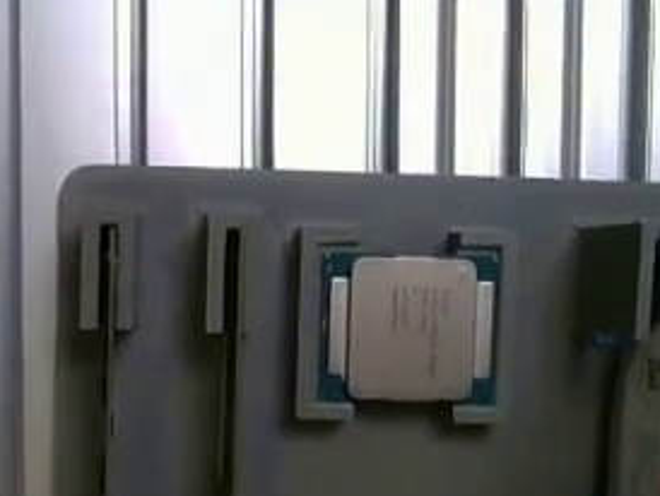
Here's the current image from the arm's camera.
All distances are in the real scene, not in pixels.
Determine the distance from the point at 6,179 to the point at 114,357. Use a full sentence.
A string stretched from the point at 6,179 to the point at 114,357 would measure 6.7 cm.
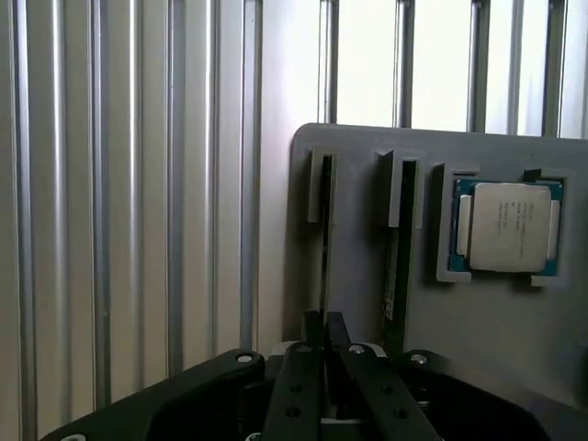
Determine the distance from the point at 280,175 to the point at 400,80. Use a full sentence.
A string stretched from the point at 280,175 to the point at 400,80 would measure 8.1 cm.
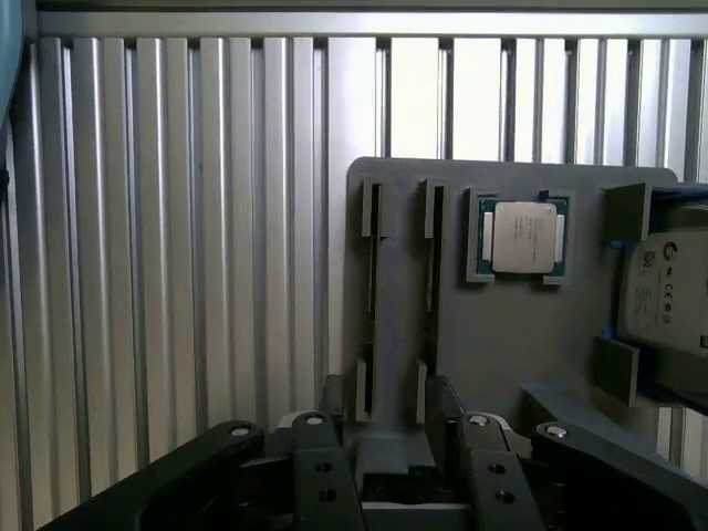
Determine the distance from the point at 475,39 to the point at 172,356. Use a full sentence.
A string stretched from the point at 475,39 to the point at 172,356 would measure 28.4 cm.
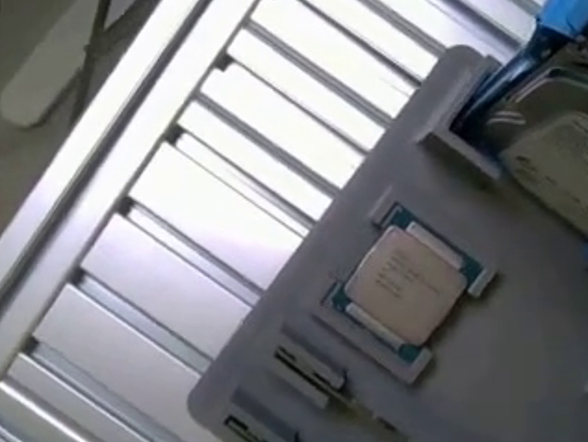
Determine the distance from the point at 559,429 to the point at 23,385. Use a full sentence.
A string stretched from the point at 559,429 to the point at 23,385 would measure 24.9 cm.
